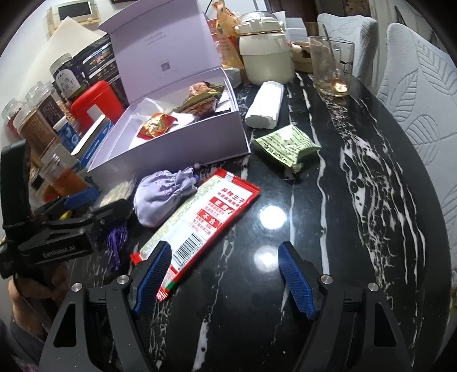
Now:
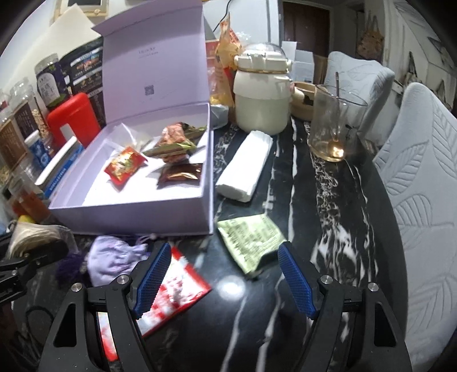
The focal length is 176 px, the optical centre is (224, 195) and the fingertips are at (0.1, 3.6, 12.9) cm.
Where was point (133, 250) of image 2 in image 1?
[182, 173]
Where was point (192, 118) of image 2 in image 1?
[209, 82]
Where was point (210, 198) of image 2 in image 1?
[242, 128]
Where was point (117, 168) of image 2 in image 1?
[150, 129]
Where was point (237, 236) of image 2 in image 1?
[273, 145]
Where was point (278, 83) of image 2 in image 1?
[276, 39]
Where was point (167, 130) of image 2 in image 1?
[192, 87]
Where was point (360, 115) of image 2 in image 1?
[351, 52]
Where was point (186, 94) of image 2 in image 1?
[199, 64]
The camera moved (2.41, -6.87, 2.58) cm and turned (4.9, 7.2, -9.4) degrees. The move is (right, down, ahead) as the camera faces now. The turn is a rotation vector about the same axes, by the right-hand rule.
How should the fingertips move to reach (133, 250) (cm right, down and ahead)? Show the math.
Match in image 1: (182, 173)
Lens distortion: too large to triangulate
Estimated depth ≈ 14.5 cm
Right of the camera ≈ -8.6 cm
Down from the camera ≈ 5.3 cm
From the fingertips = (right, down, depth) - fingertips = (-8.6, 5.3, 14.5) - (0.1, 3.6, 12.9) = (-8.7, 1.7, 1.6) cm
Is that point where the fingertips would close? no
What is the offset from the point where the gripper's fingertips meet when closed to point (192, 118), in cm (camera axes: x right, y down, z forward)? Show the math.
Match in image 1: (209, 82)
Lens distortion: too large to triangulate
Estimated depth ≈ 30.0 cm
Right of the camera ≈ -6.0 cm
Down from the camera ≈ -14.2 cm
From the fingertips = (right, down, depth) - fingertips = (-6.0, -14.2, 30.0) - (0.1, 3.6, 12.9) = (-6.1, -17.8, 17.1) cm
Is that point where the fingertips would close? no
